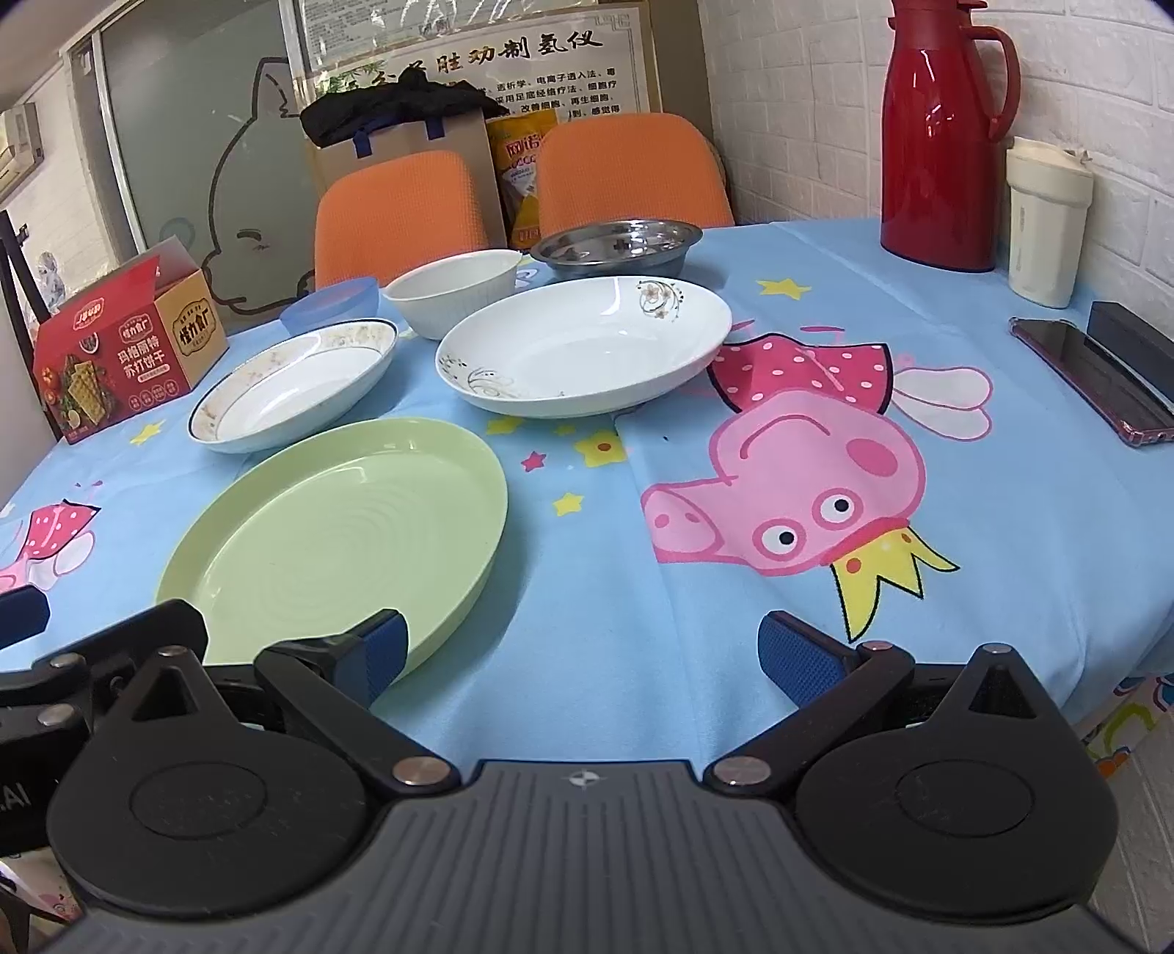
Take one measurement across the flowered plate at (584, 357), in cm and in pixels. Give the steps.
Real size: about 17.0 cm
Edge pixels: (435, 368), (731, 327)
Size in the image = sqrt((731 - 435)^2 + (368 - 327)^2) = 299 px
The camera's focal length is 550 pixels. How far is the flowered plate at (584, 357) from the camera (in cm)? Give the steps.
Distance = focal length * real size / size in the image = 550 * 17.0 / 299 = 31.3 cm
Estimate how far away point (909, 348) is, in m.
0.30
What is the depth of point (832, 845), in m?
0.04
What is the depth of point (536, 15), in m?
1.02
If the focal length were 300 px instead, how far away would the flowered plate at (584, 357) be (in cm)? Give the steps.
Distance = focal length * real size / size in the image = 300 * 17.0 / 299 = 17.1 cm
